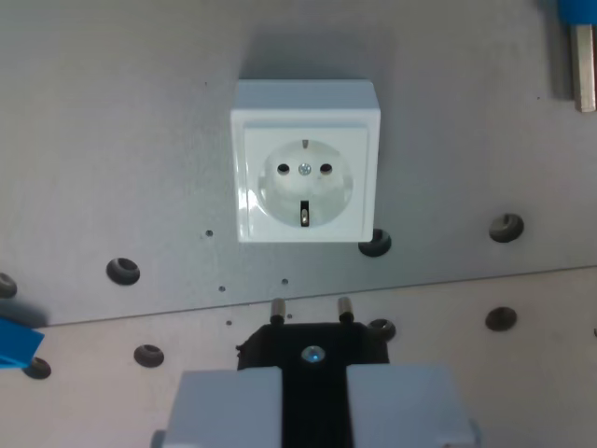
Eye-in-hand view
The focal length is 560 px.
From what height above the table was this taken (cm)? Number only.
26.4

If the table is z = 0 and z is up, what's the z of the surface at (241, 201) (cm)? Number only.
5.0

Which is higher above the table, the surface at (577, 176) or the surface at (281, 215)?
surface at (281, 215)

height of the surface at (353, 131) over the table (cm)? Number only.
5.1

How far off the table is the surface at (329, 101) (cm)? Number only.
3.7

